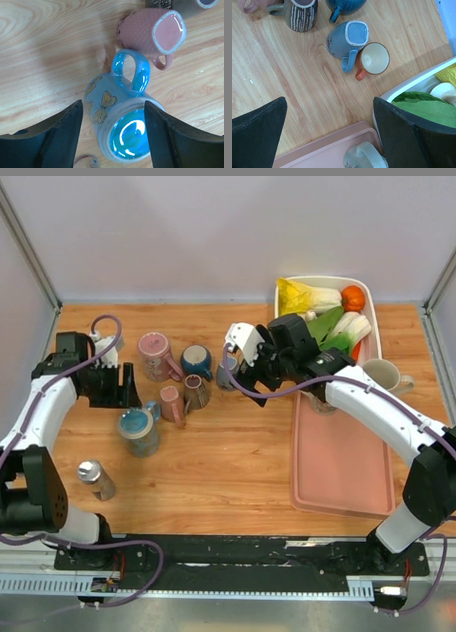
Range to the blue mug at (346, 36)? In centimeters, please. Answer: 24.8 centimetres
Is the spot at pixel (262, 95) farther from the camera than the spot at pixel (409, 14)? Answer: no
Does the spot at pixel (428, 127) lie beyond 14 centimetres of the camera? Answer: no
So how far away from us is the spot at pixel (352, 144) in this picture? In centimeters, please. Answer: 33.7 centimetres
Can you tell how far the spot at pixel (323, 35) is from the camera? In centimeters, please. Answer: 32.2 centimetres
